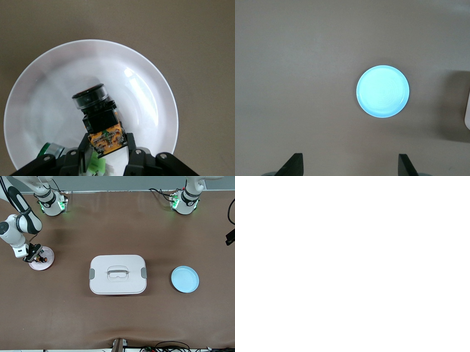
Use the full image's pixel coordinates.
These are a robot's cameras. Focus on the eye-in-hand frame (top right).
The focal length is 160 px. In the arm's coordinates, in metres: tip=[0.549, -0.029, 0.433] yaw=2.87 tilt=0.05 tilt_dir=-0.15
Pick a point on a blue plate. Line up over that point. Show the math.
Blue plate: pixel (383, 90)
Spot straight below the gripper: (363, 108)
Offset right in the image ~ 0.072 m
Offset up in the image ~ 0.061 m
Image right, in the arm's axes = (cos(yaw), sin(yaw)) = (cos(2.87), sin(2.87)) = (-0.963, 0.268)
Image up, in the arm's axes = (-sin(yaw), cos(yaw)) = (-0.268, -0.963)
Move = offset right * image right + offset up * image up = 0.072 * (-0.963, 0.268) + 0.061 * (-0.268, -0.963) = (-0.086, -0.039) m
Target = tip + move = (0.549, -0.029) + (-0.086, -0.039) = (0.463, -0.068) m
Distance to move = sqrt((-0.086)**2 + (-0.039)**2) = 0.094 m
Lined up before the move (within 0.02 m)? 0.094 >= 0.02, so no
